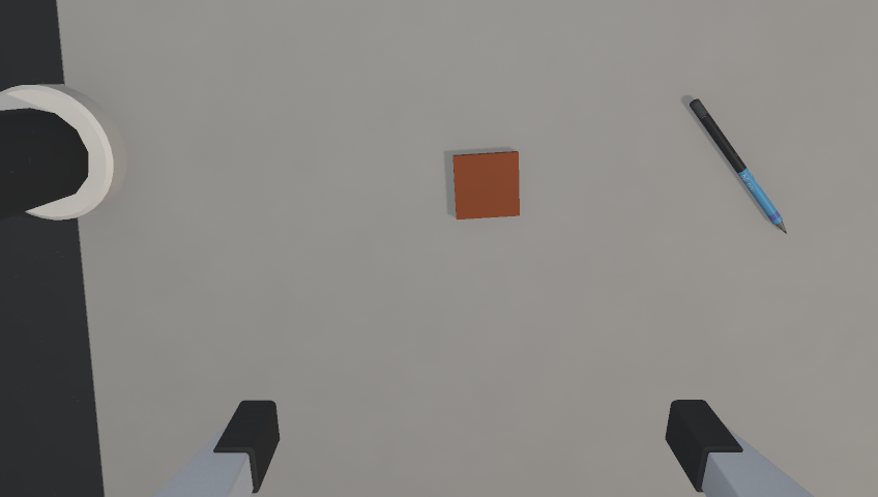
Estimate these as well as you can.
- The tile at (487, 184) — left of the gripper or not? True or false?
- false
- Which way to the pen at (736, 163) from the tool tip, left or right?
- Easy: right.
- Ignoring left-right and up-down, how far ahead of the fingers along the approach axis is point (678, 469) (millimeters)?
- 256 millimeters forward.
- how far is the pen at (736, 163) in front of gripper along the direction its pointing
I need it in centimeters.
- I'd say 25.7 centimeters.
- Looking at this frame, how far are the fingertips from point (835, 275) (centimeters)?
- 39.9 centimeters from the fingertips.
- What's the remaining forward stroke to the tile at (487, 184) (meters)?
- About 0.257 meters along the axis.
